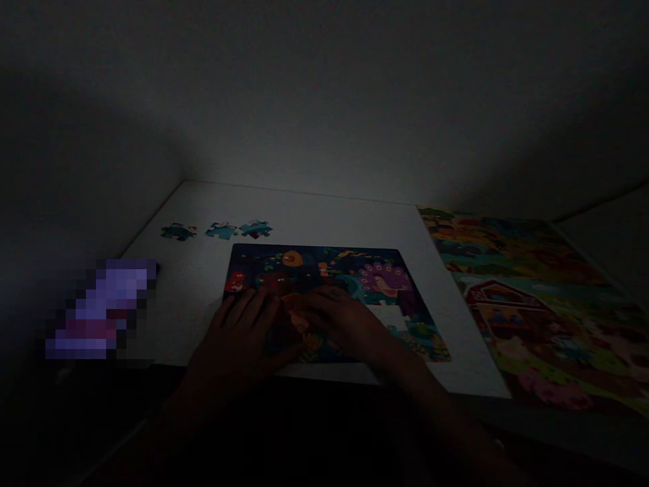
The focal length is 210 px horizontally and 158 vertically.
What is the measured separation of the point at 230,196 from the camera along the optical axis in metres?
0.43

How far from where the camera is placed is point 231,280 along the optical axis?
0.31 meters

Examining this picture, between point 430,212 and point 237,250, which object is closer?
point 237,250

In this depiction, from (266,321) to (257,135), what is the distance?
50.8cm

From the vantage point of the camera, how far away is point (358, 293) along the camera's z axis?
352 mm

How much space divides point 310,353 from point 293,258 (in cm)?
18.3

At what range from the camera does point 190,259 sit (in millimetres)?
311

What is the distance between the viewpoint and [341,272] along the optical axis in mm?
370

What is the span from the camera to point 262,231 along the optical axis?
0.39m

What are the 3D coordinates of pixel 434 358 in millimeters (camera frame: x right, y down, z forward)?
(140, 201, 312)

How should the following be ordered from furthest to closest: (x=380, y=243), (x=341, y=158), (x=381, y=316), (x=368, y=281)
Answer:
1. (x=341, y=158)
2. (x=380, y=243)
3. (x=368, y=281)
4. (x=381, y=316)

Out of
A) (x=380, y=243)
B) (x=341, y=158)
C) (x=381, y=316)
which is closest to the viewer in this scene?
(x=381, y=316)

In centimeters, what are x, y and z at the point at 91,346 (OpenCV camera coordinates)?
(-30.0, 17.8, 21.6)

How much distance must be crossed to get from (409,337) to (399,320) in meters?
0.03

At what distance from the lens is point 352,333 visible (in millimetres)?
249

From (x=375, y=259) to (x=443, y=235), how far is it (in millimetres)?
194

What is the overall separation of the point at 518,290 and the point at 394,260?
0.22 meters

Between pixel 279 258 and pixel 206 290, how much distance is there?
0.437 ft

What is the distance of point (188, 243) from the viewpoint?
0.33m

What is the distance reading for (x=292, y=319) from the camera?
28.8 centimetres

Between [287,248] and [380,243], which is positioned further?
[380,243]

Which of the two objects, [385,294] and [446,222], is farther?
[446,222]

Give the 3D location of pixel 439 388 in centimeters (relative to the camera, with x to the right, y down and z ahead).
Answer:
(12.1, 21.0, 25.8)
